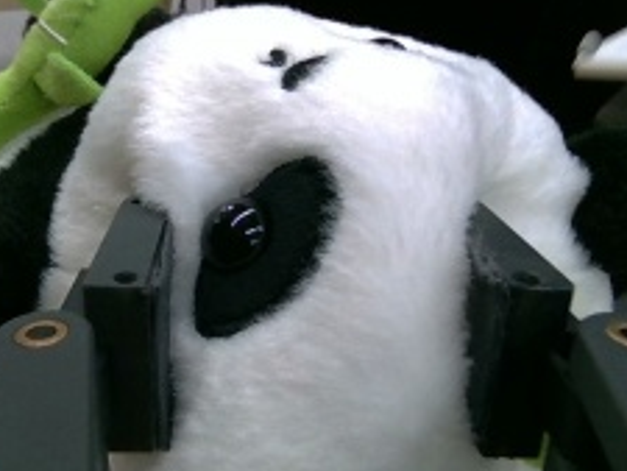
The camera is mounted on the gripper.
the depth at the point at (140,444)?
Approximately 3.0 in
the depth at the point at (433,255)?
Approximately 3.4 in
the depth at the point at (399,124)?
Approximately 3.6 in
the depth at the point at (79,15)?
Approximately 4.3 in
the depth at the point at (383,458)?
Approximately 3.3 in
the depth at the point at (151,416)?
Approximately 3.0 in
